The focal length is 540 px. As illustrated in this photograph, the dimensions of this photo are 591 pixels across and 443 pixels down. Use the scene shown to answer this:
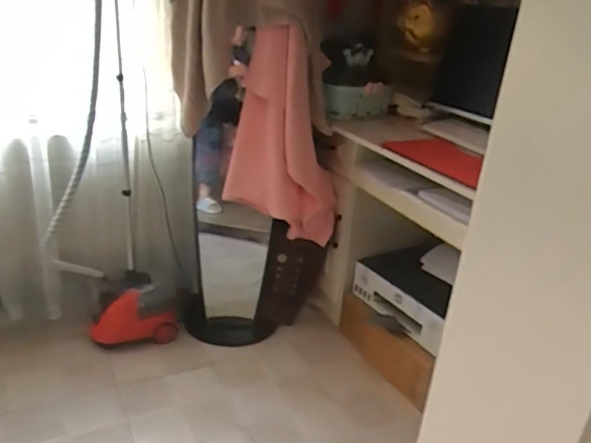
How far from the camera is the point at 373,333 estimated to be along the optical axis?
1.823 metres

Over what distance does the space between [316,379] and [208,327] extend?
1.344ft

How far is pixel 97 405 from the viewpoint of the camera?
1525mm

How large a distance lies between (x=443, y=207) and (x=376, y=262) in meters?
0.432

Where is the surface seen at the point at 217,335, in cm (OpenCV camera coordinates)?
(-26.7, 39.0, 186.4)

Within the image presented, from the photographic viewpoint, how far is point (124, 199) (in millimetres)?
1794

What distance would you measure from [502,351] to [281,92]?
3.249 feet

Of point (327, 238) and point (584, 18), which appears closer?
point (584, 18)

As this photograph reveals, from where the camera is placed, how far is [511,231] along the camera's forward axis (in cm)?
75.3

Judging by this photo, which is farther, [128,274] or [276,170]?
[128,274]

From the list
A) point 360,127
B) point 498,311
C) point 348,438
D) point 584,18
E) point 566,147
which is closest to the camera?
point 584,18

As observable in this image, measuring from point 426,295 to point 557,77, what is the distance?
51.26 inches

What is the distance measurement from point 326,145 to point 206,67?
0.469 meters

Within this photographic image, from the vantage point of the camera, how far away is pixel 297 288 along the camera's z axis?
194.6 cm

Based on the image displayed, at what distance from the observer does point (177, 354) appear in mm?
1790

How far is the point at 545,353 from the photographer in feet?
2.754

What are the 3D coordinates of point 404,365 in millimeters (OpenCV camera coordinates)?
(349, 461, 1744)

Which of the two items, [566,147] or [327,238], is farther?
[327,238]

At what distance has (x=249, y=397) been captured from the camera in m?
1.654

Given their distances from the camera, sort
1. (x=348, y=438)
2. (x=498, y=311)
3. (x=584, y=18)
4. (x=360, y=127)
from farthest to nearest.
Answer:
(x=360, y=127) → (x=348, y=438) → (x=498, y=311) → (x=584, y=18)

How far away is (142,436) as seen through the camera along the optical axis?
1.469 meters

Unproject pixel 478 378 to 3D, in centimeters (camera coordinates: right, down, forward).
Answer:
(29.7, 25.4, 88.0)

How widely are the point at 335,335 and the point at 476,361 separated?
3.633ft
